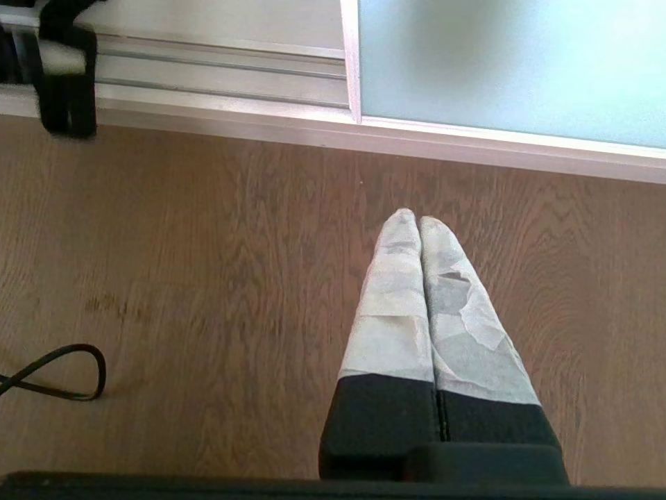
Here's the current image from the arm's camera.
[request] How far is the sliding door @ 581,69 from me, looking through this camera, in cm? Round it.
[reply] Depth: 42 centimetres.
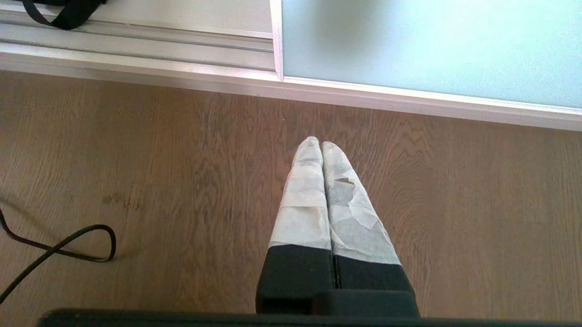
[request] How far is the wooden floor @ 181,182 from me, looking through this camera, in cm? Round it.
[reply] Depth: 64 centimetres.
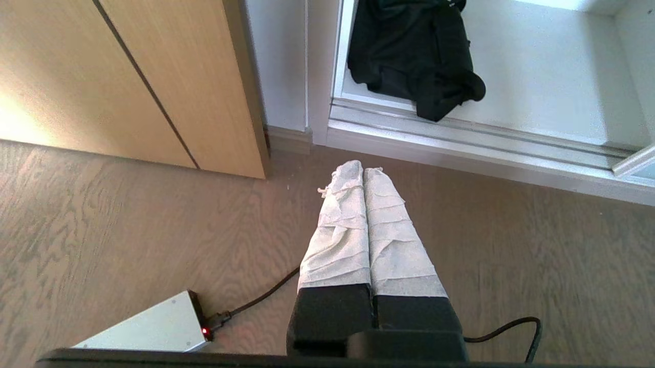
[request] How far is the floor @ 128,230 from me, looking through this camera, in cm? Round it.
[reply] Depth: 72 centimetres.
